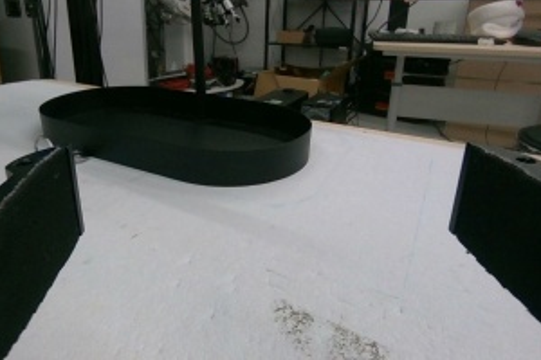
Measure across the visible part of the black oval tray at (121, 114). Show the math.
Real span ≈ 25.2 cm
Opposite edges: (42, 117), (307, 153)
Apparent span = √((307 − 42)² + (153 − 117)²) = 267 px
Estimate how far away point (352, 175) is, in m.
0.320
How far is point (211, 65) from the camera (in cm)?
341.9
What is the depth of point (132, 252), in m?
0.222
